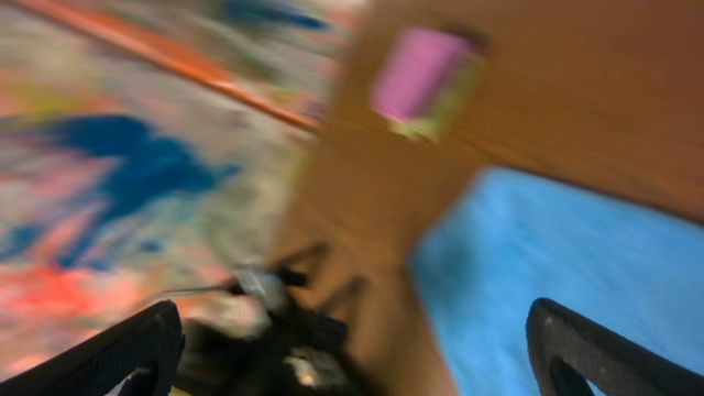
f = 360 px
Compared with the fingertips, the blue cloth at (534, 240) sits off to the side by 20.3 cm right.
The gripper's remaining advance to be level with the blue cloth at (534, 240) is 26.7 cm.
